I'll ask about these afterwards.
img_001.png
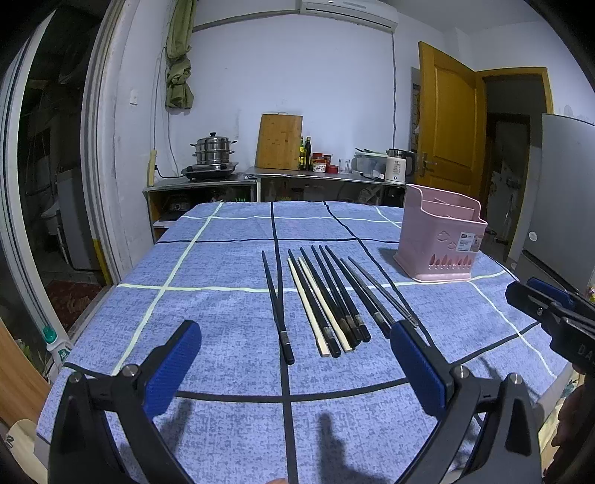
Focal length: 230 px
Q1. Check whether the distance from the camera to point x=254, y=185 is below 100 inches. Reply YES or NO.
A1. YES

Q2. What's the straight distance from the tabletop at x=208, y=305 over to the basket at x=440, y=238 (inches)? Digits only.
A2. 13.2

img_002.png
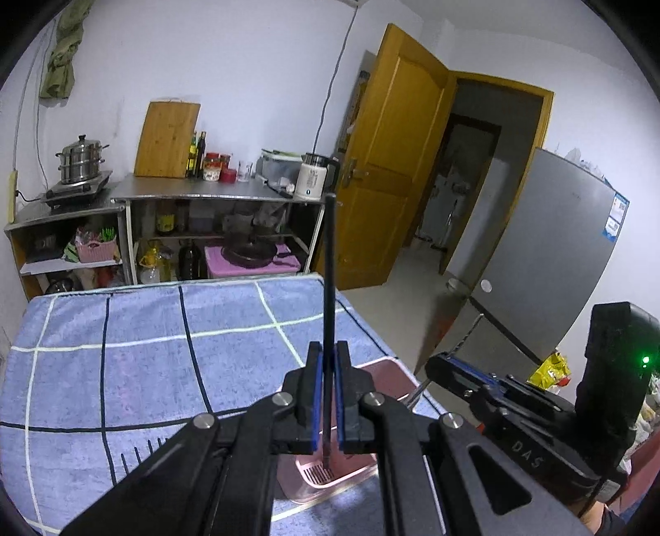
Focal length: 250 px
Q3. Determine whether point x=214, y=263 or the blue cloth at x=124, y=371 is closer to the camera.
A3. blue cloth at x=124, y=371

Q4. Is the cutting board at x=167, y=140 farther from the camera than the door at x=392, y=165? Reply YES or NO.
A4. NO

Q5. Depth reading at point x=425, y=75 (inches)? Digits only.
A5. 45.9

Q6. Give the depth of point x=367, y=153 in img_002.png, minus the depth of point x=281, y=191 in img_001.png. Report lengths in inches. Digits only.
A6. -10.7

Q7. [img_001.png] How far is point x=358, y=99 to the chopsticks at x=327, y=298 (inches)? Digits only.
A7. 72.0

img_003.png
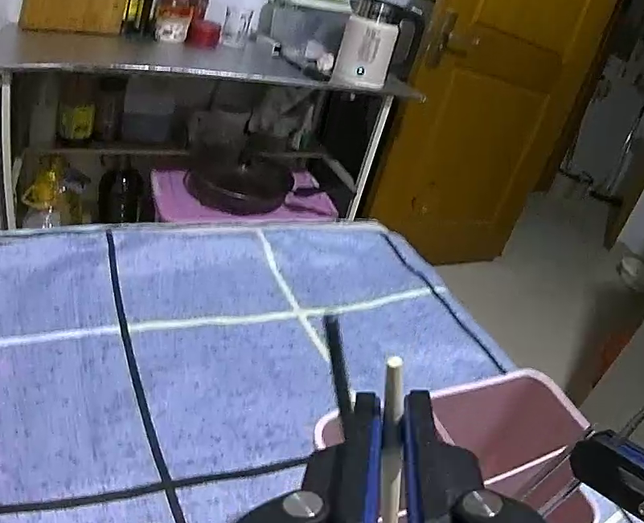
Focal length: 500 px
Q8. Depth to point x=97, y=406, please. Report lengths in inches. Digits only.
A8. 12.9

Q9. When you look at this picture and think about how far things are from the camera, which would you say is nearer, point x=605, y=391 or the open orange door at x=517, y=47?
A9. point x=605, y=391

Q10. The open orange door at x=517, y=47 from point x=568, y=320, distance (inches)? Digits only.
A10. 45.4

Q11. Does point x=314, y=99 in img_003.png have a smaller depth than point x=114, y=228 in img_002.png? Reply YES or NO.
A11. NO

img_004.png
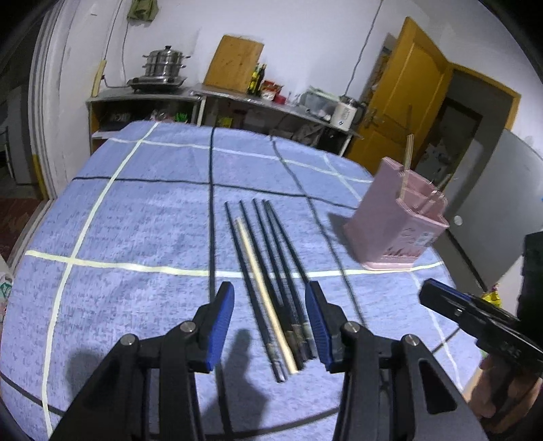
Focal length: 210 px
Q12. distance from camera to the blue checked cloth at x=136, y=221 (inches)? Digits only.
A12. 8.3

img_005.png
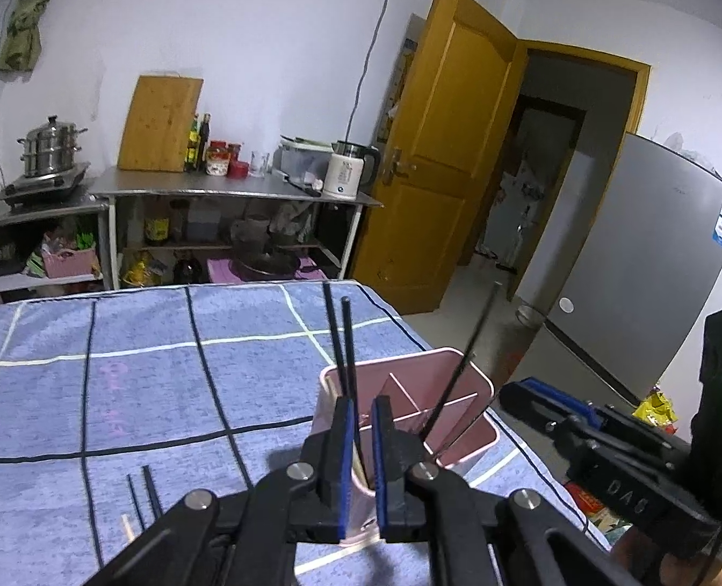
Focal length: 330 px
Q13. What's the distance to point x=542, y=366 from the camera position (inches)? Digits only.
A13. 42.4

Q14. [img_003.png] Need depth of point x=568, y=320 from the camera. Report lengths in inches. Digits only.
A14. 75.5

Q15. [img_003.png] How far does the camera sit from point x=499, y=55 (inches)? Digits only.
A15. 57.6

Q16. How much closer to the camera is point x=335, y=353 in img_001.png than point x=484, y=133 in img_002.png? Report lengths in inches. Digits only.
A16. 81.3

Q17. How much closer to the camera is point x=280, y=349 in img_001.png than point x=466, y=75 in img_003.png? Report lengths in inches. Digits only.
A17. 49.6

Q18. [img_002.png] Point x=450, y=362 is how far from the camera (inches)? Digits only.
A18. 5.8

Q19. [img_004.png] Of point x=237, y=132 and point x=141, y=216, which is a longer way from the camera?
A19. point x=237, y=132

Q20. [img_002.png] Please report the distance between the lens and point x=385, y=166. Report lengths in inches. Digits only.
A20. 58.7

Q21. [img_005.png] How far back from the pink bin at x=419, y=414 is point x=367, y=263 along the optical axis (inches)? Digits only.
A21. 57.8

